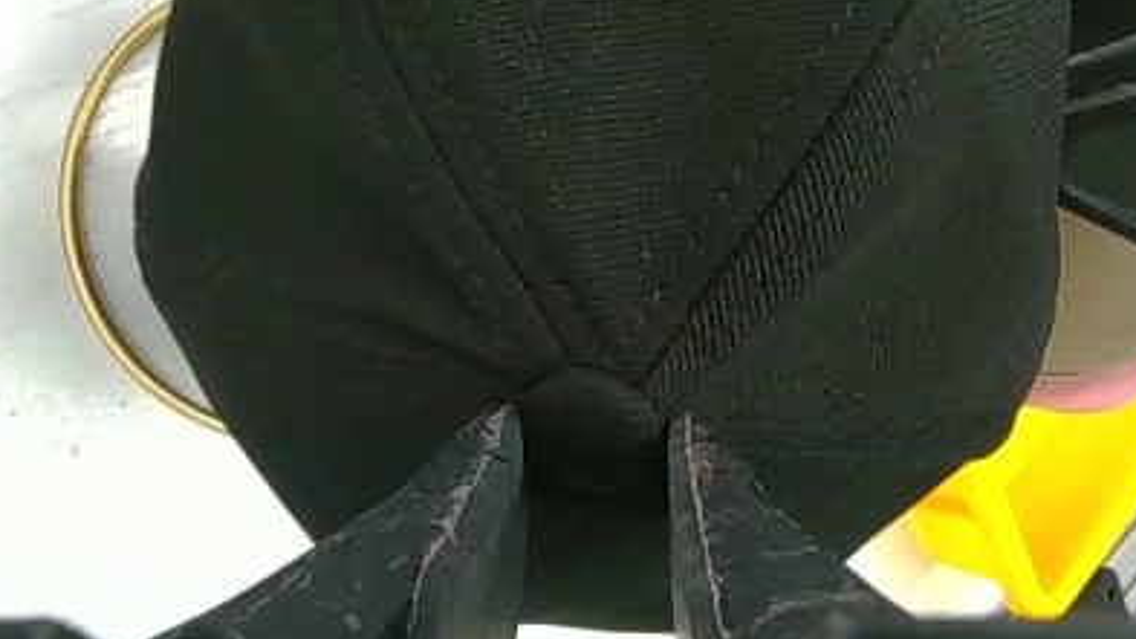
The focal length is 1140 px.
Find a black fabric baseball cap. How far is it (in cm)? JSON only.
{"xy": [614, 82], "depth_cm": 14.5}
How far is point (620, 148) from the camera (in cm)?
14.5
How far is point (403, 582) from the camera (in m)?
0.089
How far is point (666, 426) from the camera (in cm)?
14.6
